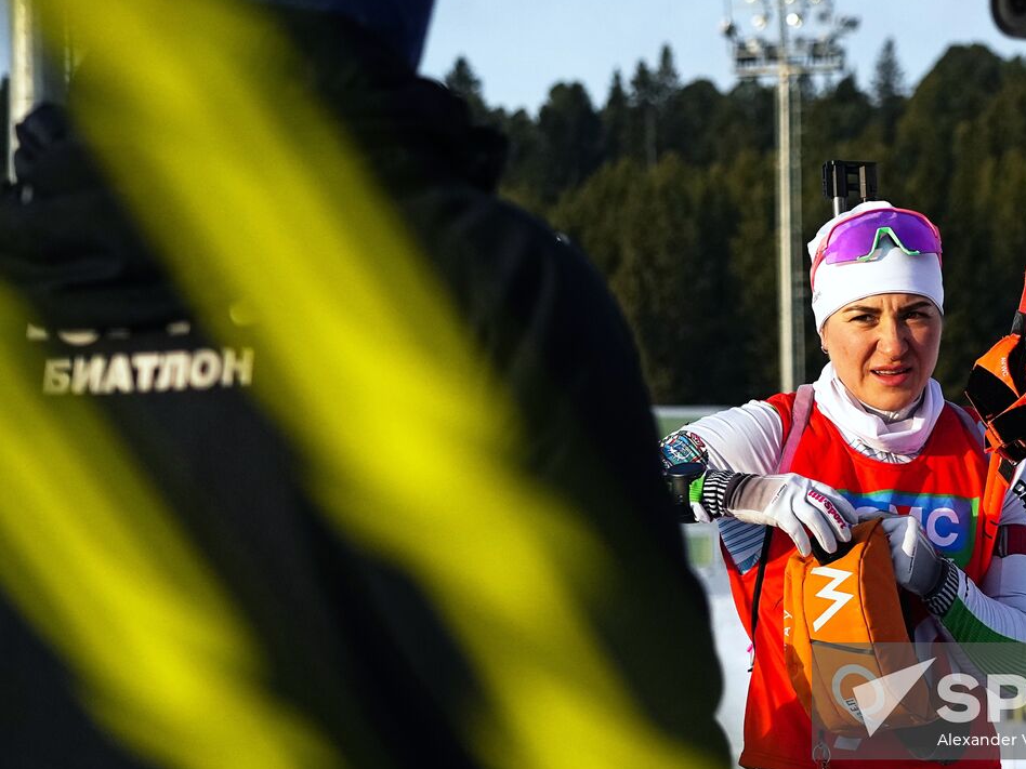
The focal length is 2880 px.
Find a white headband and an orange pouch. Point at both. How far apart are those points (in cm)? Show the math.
White headband: at (870, 272), depth ≈ 328.4 cm
Orange pouch: at (849, 635), depth ≈ 306.1 cm
Difference across the image ≈ 39.3 cm
Depth difference = 328.4 - 306.1 = 22.3 cm
Straight-line distance = √(difference across the image² + depth difference²) = √(39.3² + 22.3²) = 45.2 cm
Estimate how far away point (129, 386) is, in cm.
192.5
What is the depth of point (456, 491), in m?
1.845
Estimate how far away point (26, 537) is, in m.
1.912
